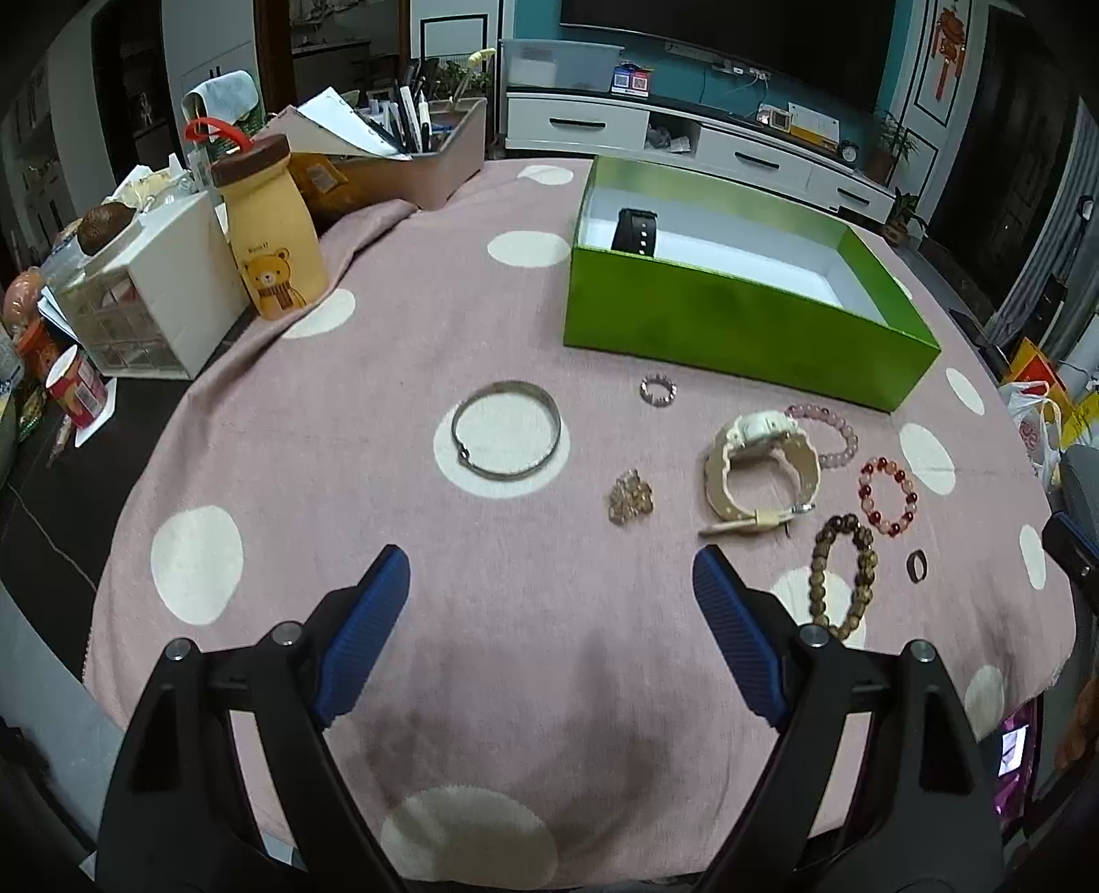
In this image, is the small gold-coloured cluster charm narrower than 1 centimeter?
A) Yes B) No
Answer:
B
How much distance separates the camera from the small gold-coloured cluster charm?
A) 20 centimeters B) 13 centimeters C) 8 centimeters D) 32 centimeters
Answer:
A
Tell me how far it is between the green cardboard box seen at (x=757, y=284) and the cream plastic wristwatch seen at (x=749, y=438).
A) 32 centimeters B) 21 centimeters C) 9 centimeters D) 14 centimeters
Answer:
C
